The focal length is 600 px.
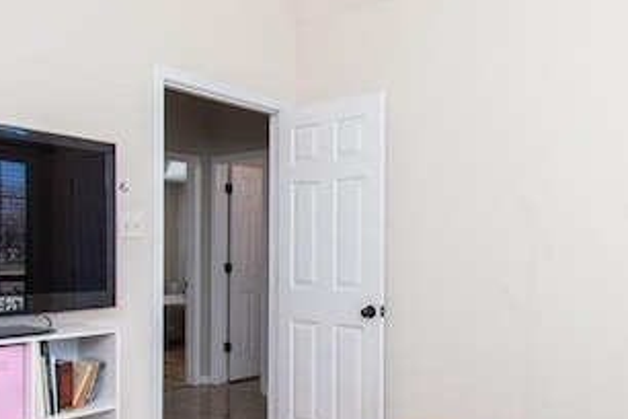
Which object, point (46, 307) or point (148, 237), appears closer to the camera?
point (46, 307)

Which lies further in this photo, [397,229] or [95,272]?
[397,229]

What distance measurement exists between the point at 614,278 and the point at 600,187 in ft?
1.28

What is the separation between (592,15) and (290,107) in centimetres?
176

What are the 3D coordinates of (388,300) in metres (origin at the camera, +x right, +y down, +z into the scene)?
(0.41, 0.49, 3.18)

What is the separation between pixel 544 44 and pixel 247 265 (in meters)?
3.74

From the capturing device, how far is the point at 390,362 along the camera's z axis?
3.16 m

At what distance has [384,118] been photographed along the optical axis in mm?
3200

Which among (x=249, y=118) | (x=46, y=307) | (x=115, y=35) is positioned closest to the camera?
(x=46, y=307)

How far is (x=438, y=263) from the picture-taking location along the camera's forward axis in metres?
2.99

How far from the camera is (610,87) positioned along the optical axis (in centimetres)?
242

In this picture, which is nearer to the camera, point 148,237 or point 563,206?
point 563,206

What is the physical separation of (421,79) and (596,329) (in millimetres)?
1523

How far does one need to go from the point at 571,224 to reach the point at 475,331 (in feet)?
2.33

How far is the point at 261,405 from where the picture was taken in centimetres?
482

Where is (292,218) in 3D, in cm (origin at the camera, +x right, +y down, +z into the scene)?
(-10, 6, 356)

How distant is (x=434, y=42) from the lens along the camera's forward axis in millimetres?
3062

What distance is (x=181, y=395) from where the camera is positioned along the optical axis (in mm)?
5239

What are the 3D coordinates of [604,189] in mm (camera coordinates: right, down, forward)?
(1236, -87, 2403)

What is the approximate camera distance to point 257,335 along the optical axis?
19.2 feet

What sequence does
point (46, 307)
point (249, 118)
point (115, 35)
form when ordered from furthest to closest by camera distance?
point (249, 118) > point (115, 35) > point (46, 307)

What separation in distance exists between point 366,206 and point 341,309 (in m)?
0.58

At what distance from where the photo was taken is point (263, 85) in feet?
11.6
